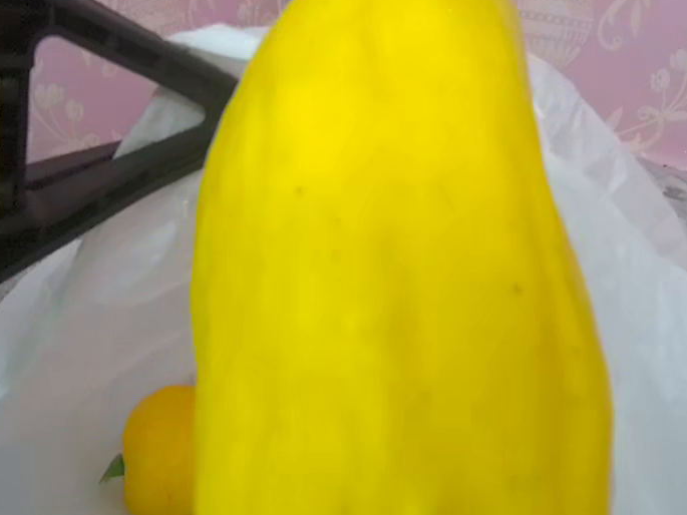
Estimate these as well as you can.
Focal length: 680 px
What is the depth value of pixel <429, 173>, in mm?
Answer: The camera is 77 mm from pixel <429, 173>.
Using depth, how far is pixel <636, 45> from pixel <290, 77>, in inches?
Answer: Best guess: 24.0 in.
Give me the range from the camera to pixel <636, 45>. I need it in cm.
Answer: I'd say 60.1 cm.
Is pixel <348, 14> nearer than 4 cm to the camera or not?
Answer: nope
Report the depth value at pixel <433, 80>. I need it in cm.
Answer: It's roughly 8.2 cm from the lens.
